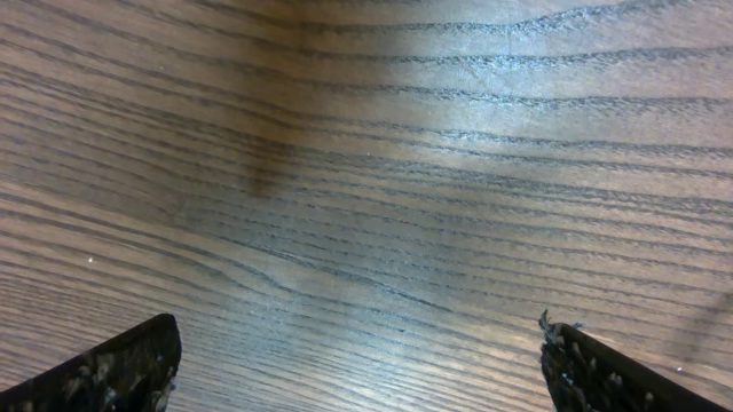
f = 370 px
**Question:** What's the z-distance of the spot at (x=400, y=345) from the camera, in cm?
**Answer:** Roughly 14.8 centimeters.

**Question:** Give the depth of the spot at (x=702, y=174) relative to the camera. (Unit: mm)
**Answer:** The camera is 120 millimeters from the spot at (x=702, y=174).

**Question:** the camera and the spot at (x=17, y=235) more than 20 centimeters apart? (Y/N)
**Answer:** N

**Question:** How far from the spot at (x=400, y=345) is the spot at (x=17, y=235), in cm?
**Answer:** Best guess: 15.0 centimeters.

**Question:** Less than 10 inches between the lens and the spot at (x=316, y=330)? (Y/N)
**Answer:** Y

